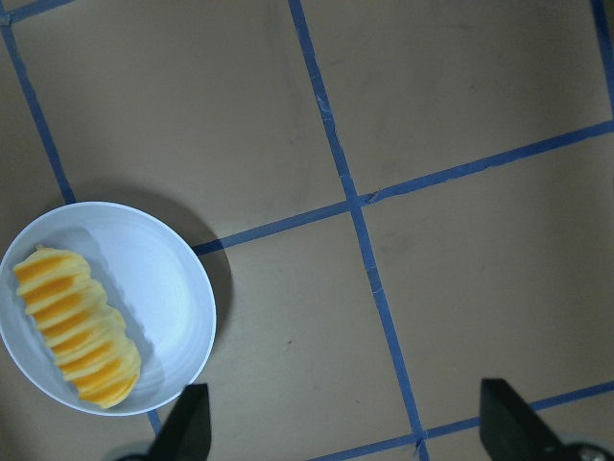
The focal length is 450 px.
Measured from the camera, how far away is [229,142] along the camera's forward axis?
0.39 metres

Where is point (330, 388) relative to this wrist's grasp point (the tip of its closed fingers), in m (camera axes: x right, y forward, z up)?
(0.009, 0.270, -0.095)

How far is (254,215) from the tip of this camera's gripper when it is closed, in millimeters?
260

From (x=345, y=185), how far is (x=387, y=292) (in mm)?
106

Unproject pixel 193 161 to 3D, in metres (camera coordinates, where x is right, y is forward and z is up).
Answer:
(-0.103, 0.396, 0.061)

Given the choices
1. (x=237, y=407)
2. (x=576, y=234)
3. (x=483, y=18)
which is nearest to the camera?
(x=483, y=18)

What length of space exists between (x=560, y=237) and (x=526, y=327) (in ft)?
0.29

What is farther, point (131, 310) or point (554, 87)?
point (131, 310)

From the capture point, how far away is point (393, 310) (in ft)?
1.36

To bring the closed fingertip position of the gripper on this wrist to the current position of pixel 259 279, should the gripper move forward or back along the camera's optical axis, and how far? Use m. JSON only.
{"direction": "forward", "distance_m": 0.254}

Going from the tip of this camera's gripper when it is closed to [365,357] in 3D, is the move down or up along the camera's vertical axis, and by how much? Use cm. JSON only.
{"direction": "down", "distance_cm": 6.3}

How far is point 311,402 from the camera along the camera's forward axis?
43.4 cm

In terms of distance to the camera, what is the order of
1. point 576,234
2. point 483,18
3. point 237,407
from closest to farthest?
point 483,18, point 576,234, point 237,407

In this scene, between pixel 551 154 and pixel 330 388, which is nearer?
pixel 551 154

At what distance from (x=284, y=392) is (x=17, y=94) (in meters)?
0.36

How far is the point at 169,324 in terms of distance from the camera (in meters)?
0.42

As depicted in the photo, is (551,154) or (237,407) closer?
(551,154)

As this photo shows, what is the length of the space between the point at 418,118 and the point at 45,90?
0.33 meters

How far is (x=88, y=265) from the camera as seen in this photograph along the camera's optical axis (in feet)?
1.31

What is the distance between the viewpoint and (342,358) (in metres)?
0.42

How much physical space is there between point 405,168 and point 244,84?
15.8cm

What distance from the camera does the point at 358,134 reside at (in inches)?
15.28

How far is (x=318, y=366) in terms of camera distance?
1.401 feet

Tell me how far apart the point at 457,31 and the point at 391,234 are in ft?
0.59

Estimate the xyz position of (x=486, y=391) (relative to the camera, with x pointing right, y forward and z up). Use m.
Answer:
(0.056, 0.139, -0.050)

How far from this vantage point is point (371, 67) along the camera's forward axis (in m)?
0.38

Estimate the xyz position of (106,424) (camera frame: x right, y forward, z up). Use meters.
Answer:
(-0.203, 0.445, -0.195)
